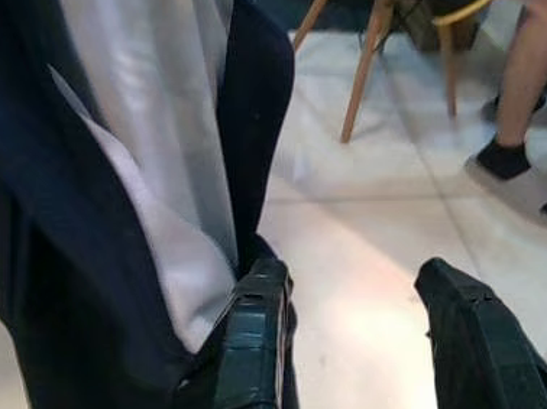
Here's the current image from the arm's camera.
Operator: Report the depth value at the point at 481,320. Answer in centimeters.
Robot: Looks like 7.7 centimeters.
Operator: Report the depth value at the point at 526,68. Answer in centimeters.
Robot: Looks like 105.5 centimeters.
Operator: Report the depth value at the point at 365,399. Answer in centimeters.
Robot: Looks like 85.0 centimeters.
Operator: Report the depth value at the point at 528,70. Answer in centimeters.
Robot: Looks like 105.4 centimeters.
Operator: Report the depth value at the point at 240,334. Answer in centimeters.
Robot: Looks like 7.7 centimeters.
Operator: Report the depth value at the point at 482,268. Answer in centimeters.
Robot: Looks like 102.0 centimeters.
